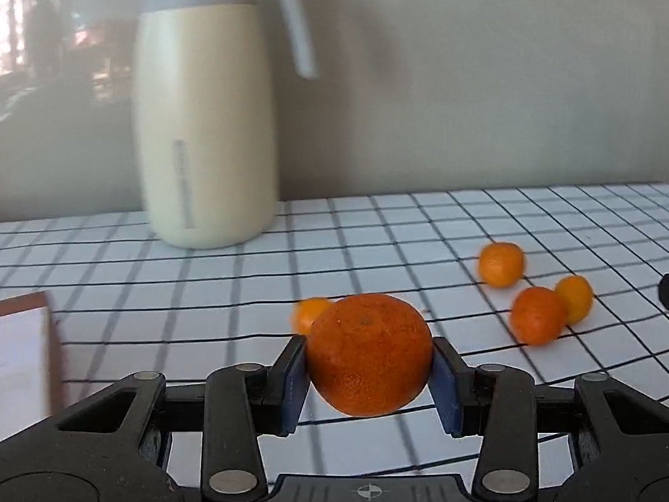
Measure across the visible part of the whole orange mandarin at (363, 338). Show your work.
True size ≈ 3.7 cm
Edge pixels: (359, 295), (371, 417)
Apparent size = √((371 − 359)² + (417 − 295)²) = 123 px
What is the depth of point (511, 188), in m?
0.605
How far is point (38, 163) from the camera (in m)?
0.469
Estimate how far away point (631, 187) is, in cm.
59.9
